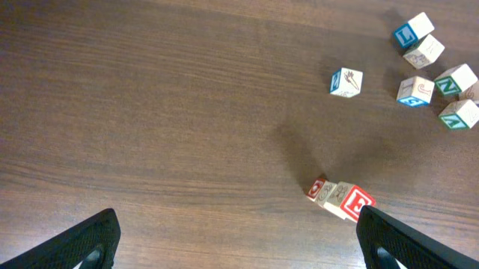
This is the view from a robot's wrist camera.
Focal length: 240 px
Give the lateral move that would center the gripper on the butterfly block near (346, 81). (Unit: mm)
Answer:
Best guess: 144 millimeters right.
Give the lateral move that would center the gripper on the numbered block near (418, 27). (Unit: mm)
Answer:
Best guess: 253 millimeters right.
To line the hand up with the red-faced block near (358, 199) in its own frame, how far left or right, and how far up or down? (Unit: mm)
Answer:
Shift 124 millimeters right and 98 millimeters down.
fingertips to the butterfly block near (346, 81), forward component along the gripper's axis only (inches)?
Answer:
10.0 inches.
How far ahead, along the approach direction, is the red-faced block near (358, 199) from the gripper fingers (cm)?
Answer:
12.6 centimeters from the fingertips.
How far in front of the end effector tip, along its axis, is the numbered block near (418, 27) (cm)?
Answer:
Close to 30.4 centimeters.
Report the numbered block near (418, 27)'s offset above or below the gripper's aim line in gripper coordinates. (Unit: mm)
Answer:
The gripper should go 60 millimeters up.
